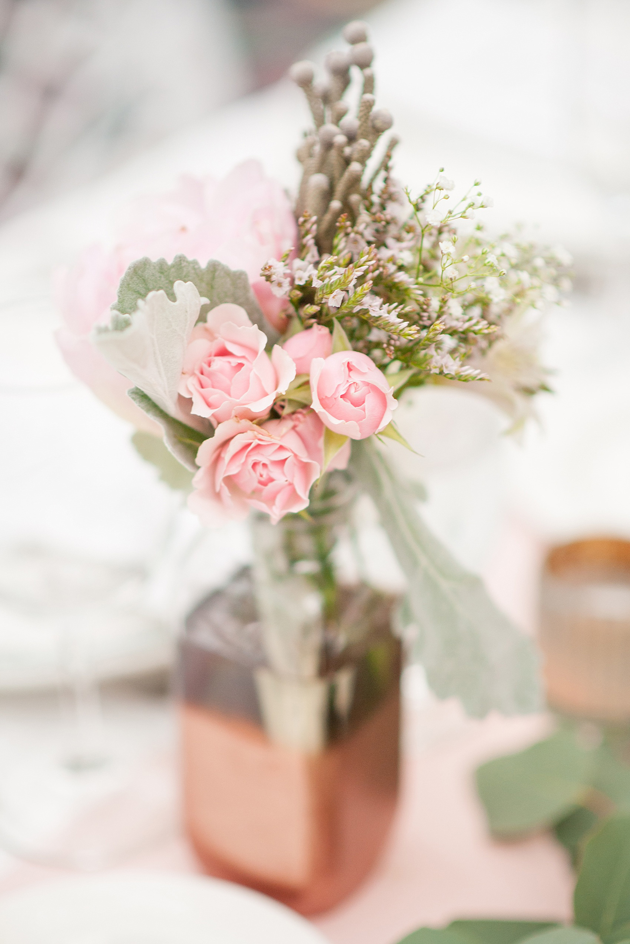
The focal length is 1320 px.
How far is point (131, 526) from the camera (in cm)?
62.2
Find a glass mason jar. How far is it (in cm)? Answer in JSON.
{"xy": [292, 710], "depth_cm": 56.3}
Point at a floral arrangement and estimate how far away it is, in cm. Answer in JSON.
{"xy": [322, 344], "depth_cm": 45.1}
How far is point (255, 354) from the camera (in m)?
0.44
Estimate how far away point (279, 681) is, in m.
0.56
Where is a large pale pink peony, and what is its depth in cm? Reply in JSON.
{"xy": [168, 232], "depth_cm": 47.9}
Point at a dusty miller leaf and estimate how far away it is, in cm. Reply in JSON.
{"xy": [451, 608], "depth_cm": 51.9}
